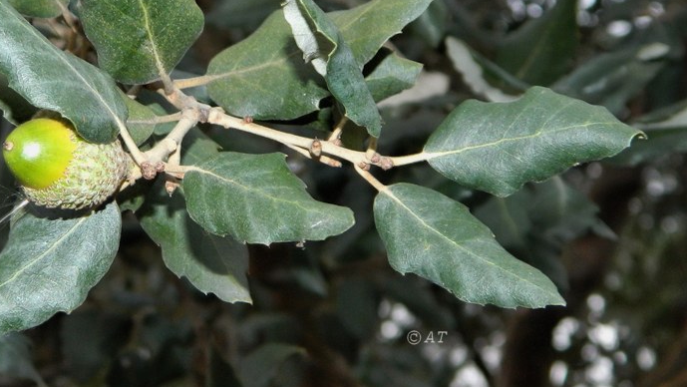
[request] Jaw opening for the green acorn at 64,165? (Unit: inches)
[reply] About 0.6 inches across.
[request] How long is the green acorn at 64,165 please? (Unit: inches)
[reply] Probably 0.8 inches.
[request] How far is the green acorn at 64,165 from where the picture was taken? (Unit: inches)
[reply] It's 10.1 inches away.
